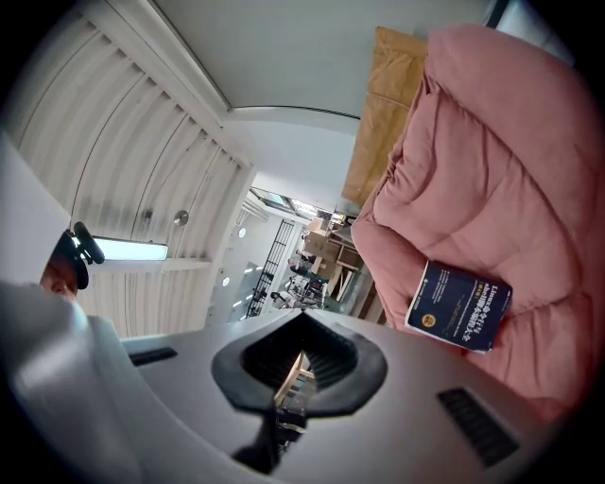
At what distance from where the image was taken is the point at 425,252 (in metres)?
0.286

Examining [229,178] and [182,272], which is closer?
[182,272]

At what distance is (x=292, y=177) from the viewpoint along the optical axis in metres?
2.013

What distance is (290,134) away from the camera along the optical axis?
1.141 meters

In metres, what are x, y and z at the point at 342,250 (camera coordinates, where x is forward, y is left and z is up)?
(2.067, -0.598, -0.209)

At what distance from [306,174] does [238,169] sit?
1.137m

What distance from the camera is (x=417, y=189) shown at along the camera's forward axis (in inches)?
8.89

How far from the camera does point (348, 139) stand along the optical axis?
958 millimetres

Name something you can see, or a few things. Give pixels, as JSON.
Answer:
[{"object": "pink cushion", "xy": [502, 180]}]

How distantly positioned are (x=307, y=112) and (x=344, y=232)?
116.1cm

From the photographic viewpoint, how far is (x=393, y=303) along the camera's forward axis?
1.042 ft

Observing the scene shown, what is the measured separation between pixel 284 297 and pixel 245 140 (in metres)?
2.955

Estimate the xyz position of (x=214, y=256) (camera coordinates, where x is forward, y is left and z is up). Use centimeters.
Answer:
(195.6, 133.3, -29.9)

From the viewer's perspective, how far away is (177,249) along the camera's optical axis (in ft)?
4.839

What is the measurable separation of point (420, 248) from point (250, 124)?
1609mm

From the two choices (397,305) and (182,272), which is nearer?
(397,305)

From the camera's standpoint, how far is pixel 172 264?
1313mm

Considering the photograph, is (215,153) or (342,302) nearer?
(215,153)
